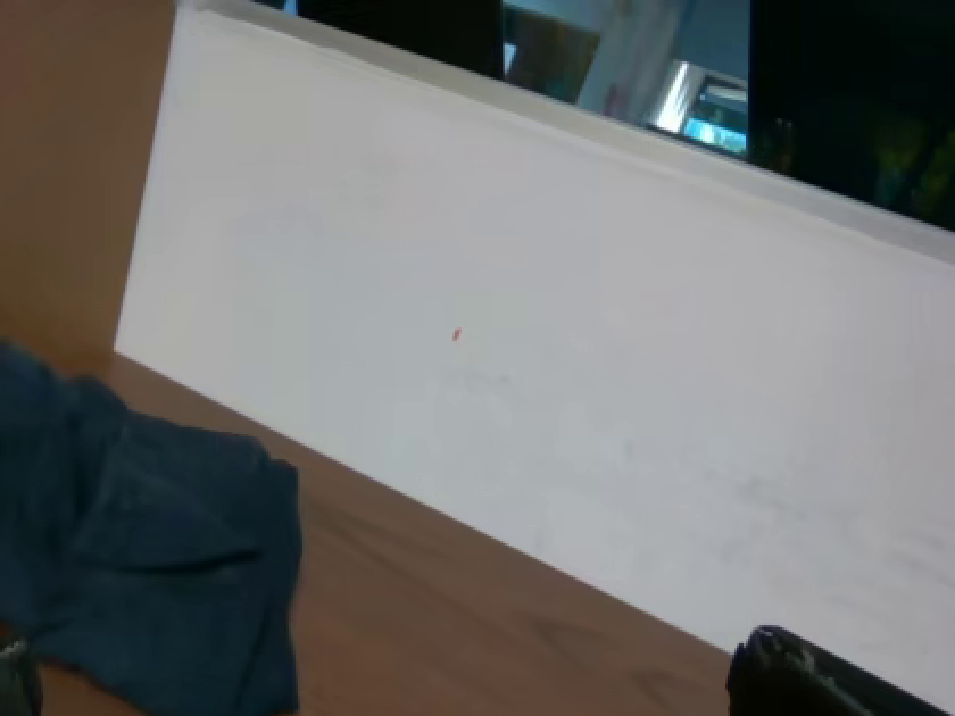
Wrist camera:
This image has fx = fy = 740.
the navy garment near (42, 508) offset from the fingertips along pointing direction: 0.320 meters
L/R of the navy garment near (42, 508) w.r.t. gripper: left
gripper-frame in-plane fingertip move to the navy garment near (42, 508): 0.220 meters left, 0.189 meters down
